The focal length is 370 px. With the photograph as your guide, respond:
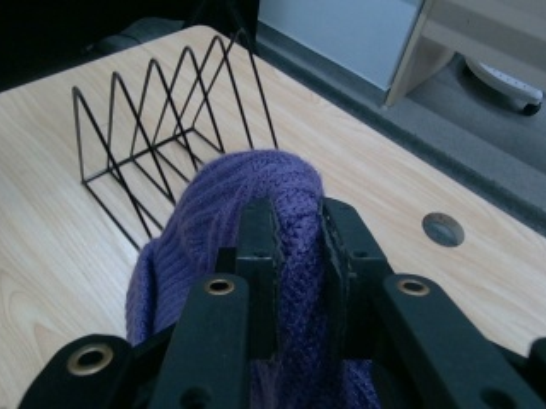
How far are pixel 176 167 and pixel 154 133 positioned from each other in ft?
0.24

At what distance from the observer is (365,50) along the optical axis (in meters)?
1.49

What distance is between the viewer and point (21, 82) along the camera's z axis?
1.41 m

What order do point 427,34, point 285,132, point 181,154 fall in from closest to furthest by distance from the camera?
1. point 181,154
2. point 285,132
3. point 427,34

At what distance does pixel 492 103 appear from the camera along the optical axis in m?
1.66

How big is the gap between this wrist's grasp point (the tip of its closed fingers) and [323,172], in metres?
0.37

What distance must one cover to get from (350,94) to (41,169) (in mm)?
1381

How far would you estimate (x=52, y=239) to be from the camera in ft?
1.22

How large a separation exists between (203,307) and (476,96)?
6.335 ft

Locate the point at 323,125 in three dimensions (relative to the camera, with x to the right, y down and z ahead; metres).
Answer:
(0.071, -0.113, 0.531)

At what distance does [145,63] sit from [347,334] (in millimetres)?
605

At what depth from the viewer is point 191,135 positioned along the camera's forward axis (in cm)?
49.0

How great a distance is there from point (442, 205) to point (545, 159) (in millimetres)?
1312

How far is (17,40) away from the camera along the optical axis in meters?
1.31

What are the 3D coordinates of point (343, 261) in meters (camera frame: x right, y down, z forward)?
(0.015, 0.012, 0.081)

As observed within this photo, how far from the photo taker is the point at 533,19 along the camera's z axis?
1.09 metres

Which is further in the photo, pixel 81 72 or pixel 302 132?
pixel 81 72

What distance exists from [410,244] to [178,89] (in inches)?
15.34

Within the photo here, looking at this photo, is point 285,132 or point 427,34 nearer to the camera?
point 285,132

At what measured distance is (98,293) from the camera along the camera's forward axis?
34.2 centimetres

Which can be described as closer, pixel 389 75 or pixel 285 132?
pixel 285 132

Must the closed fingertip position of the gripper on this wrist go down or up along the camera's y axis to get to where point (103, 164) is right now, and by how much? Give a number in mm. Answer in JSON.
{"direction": "up", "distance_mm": 55}

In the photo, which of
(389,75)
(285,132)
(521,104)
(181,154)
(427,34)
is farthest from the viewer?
(521,104)

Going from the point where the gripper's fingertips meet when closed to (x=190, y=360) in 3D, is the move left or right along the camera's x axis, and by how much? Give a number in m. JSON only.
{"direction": "left", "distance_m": 0.018}

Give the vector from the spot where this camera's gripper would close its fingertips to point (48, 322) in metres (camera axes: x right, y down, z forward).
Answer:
(-0.204, 0.098, 0.208)

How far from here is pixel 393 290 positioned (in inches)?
2.68

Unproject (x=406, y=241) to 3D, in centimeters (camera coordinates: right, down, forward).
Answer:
(15.0, 4.1, 41.9)
